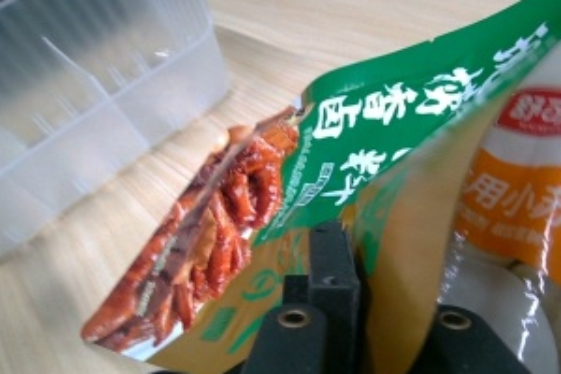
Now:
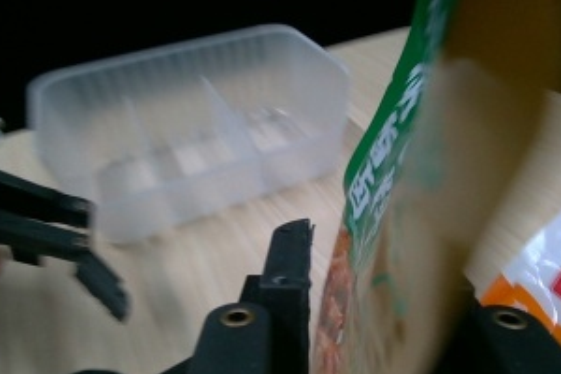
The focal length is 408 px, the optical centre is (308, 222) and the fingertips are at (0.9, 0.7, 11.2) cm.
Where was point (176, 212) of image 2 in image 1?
[45, 200]
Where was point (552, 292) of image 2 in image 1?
[498, 127]
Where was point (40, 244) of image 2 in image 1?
out of view
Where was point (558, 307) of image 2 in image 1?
[509, 144]
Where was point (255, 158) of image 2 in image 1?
[110, 103]
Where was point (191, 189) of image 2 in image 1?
[60, 166]
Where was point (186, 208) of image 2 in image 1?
[61, 192]
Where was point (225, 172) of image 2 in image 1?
[80, 133]
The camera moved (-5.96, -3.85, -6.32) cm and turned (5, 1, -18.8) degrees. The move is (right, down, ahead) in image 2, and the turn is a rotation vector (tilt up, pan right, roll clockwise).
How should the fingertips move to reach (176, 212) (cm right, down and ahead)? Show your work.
Same point in image 1: (45, 200)
Lens distortion: small
Corrected for the turn = (45, 200) rotated by (-5, -1, 18.8) degrees = (53, 150)
Shift in x = 53 - 176 = -123 px
Pixels from centre = 53 - 308 = -255 px
Depth = (focal length × move right - pixels from centre × move ahead) / shift = (408 × (-5.96) - (-255) × (-6.32)) / (-123) = (-2431.68 - 1611.6) / (-123) = -4043.28 / (-123) = 32.9 cm
Right of the camera = (x - centre x) × depth / focal length = (176 - 308) × 32.9 / 408 = -10.6 cm
Down from the camera = (y - centre y) × depth / focal length = (212 - 222) × 32.9 / 408 = -0.8 cm
From the fingertips = (right, down, depth) - fingertips = (-10.6, -0.8, 32.9) - (0.9, 0.7, 11.2) = (-11.5, -1.5, 21.7) cm
Is that point where the fingertips would close? no
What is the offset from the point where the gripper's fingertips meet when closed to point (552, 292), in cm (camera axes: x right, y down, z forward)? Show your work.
Same point in image 1: (498, 127)
Lens distortion: small
Corrected for the turn = (498, 127) rotated by (-5, -1, 18.8) degrees = (502, 227)
Shift in y = 227 - 292 = -65 px
Pixels from centre = 227 - 222 = 5 px
Depth = (focal length × move down - pixels from centre × move ahead) / shift = (408 × (-3.85) - 5 × (-6.32)) / (-65) = (-1570.8 - (-31.6)) / (-65) = -1539.2 / (-65) = 23.7 cm
Right of the camera = (x - centre x) × depth / focal length = (552 - 308) × 23.7 / 408 = 14.2 cm
Down from the camera = (y - centre y) × depth / focal length = (292 - 222) × 23.7 / 408 = 4.1 cm
From the fingertips = (right, down, depth) - fingertips = (14.2, 4.1, 23.7) - (0.9, 0.7, 11.2) = (13.3, 3.4, 12.5) cm
Is that point where the fingertips would close? no
